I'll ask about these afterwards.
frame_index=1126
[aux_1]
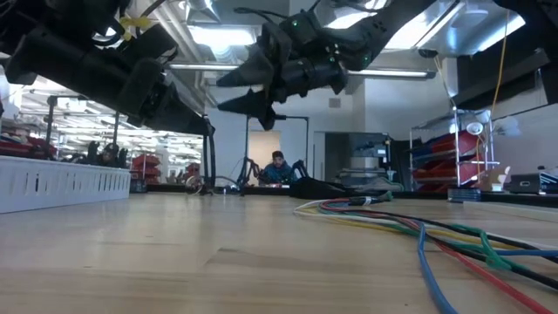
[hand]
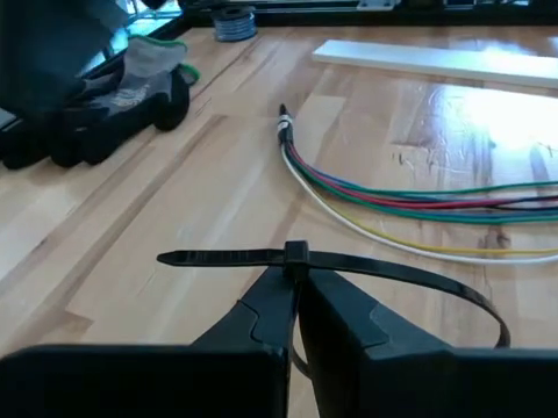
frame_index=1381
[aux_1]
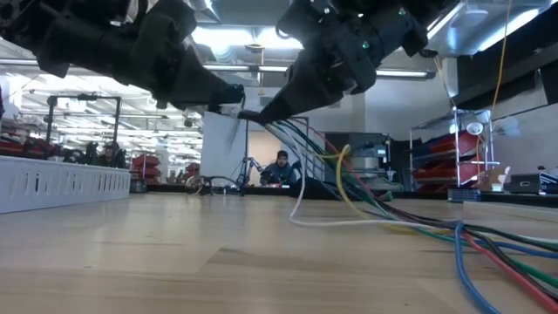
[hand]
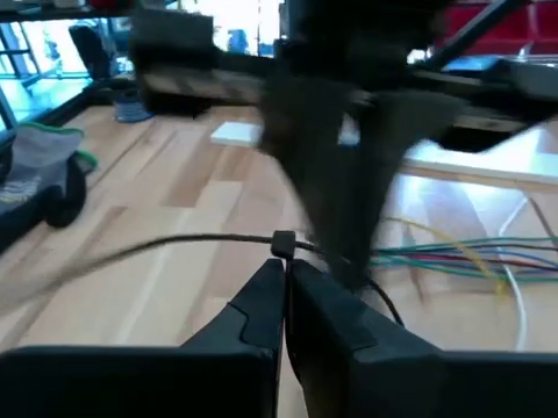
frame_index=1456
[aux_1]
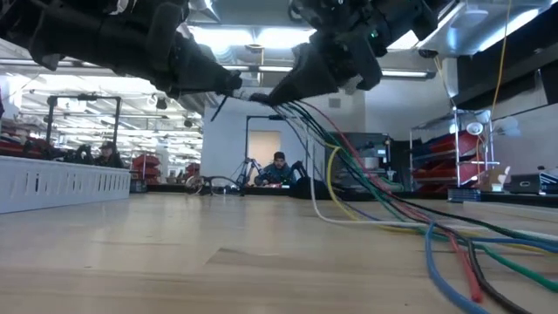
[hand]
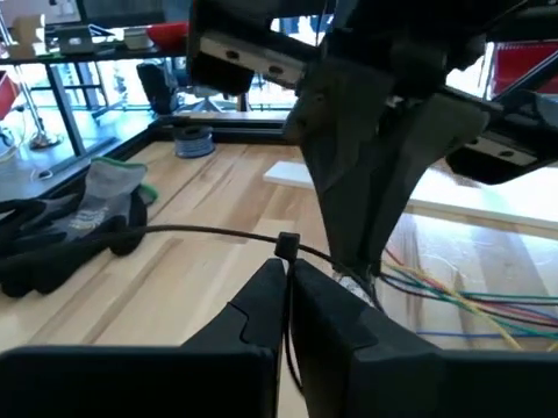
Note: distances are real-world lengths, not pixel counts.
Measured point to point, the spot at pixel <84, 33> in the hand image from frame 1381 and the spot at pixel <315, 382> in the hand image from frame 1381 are 3593mm apart.
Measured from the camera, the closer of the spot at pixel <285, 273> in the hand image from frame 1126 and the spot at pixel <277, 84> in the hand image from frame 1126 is the spot at pixel <285, 273> in the hand image from frame 1126.
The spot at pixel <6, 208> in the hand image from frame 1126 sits 298mm from the camera.
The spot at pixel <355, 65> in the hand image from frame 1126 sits 444mm from the camera.
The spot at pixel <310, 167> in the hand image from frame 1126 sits 297mm from the camera.
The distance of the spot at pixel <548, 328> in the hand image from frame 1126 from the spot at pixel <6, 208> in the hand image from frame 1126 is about 379mm.
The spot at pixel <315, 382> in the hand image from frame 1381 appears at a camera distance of 76mm.
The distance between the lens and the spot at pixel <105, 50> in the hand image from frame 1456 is 2028mm.
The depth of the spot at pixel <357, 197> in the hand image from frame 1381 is 141mm.
